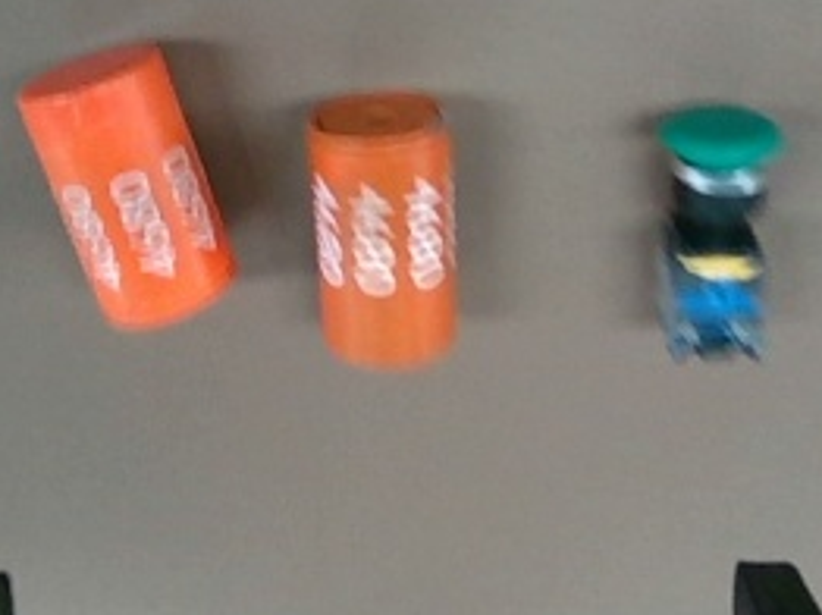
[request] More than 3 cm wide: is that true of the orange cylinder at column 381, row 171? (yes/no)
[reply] Yes.
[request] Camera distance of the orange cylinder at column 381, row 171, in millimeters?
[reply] Roughly 366 mm.
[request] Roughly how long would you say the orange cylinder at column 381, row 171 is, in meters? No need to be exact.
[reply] Roughly 0.09 m.
